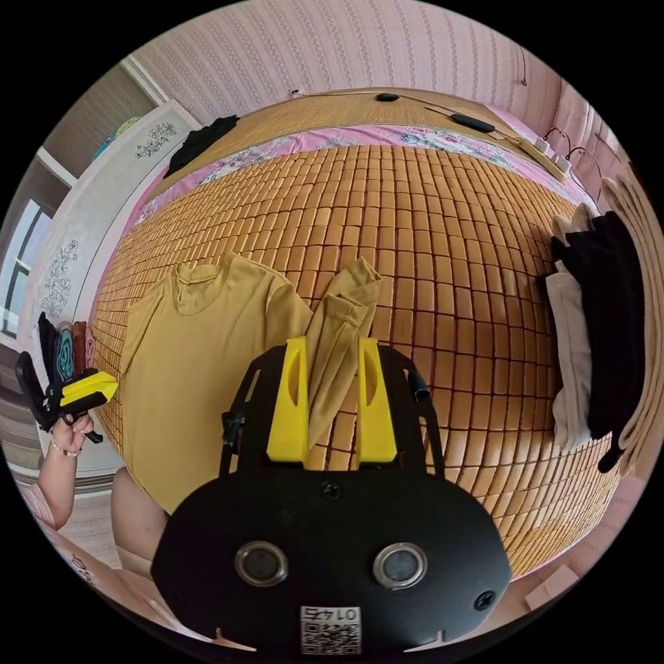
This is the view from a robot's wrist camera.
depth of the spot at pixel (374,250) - 9.0 inches.
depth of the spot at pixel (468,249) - 8.0 inches.
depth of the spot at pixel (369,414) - 2.8 inches.
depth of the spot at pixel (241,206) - 12.3 inches.
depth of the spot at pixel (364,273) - 8.8 inches.
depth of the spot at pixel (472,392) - 6.7 inches.
